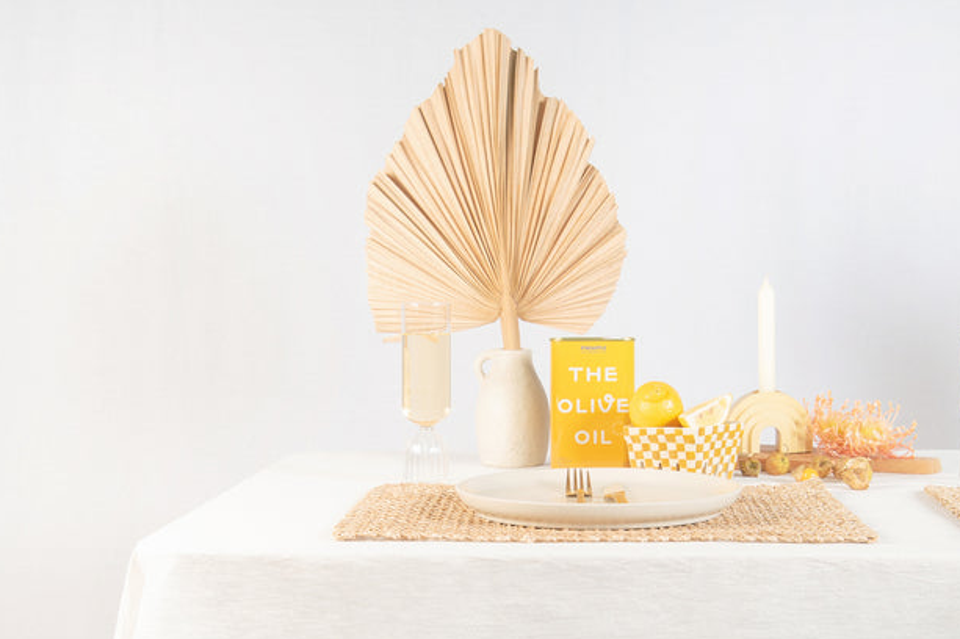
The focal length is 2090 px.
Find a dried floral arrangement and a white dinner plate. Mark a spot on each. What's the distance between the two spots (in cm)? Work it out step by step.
Dried floral arrangement: at (492, 205), depth ~ 236.9 cm
White dinner plate: at (563, 511), depth ~ 186.9 cm
Difference across the image ~ 37.1 cm
Depth difference = 236.9 - 186.9 = 50.0 cm
Distance = sqrt(difference across the image**2 + depth difference**2) = sqrt(37.1**2 + 50.0**2) = 62.3 cm
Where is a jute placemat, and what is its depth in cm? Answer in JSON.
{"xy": [729, 525], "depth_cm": 191.8}
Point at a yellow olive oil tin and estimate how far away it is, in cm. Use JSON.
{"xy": [589, 400], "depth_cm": 228.5}
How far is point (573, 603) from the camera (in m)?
1.82
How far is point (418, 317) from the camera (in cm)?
216.1
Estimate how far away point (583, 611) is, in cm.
181.8
